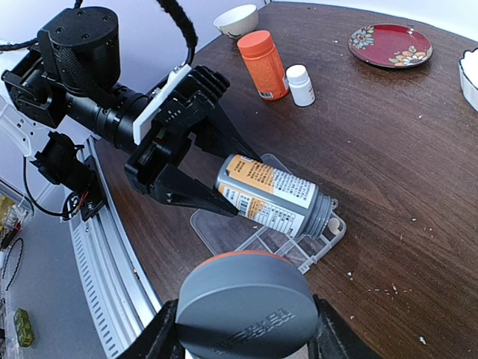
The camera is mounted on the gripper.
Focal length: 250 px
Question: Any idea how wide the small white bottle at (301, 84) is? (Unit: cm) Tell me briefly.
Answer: That'd be about 3.3 centimetres.

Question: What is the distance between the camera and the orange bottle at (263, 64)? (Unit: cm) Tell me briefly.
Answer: Maybe 34.5 centimetres.

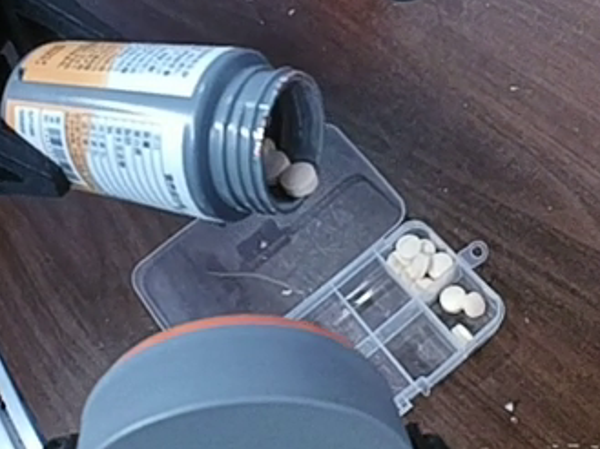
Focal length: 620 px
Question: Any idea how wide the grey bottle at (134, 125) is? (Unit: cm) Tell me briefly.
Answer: That'd be about 4.8 centimetres.

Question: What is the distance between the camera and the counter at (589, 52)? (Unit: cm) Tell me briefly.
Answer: Maybe 30.1 centimetres.

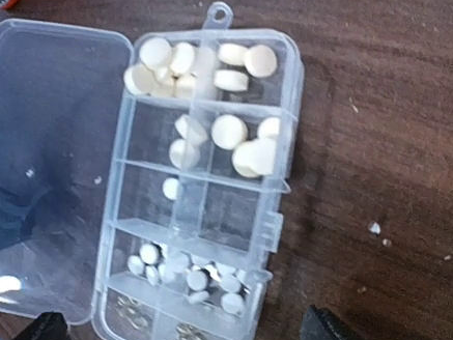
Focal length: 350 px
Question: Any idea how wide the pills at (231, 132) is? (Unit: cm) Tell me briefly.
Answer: That'd be about 1.2 centimetres.

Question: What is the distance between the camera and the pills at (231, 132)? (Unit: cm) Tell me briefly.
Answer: Maybe 11.8 centimetres.

